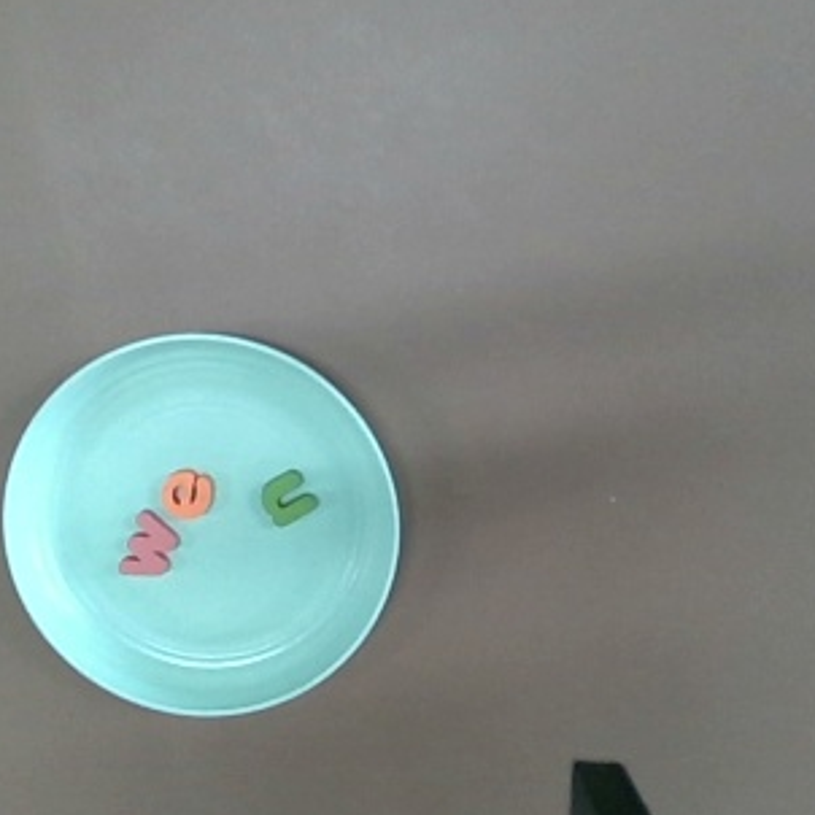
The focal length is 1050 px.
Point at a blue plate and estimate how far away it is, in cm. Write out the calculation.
Pixel: (192, 611)
Edges: (4, 524), (398, 524)
Size in pixels = 398 - 4 = 394 px
Actual size ~ 19.8 cm
Distance = focal length * actual size / size in pixels = 1050 * 19.8 / 394 = 52.8 cm
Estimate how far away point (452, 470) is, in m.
0.536
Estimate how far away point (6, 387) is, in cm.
53.8
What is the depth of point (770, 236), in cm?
50.9
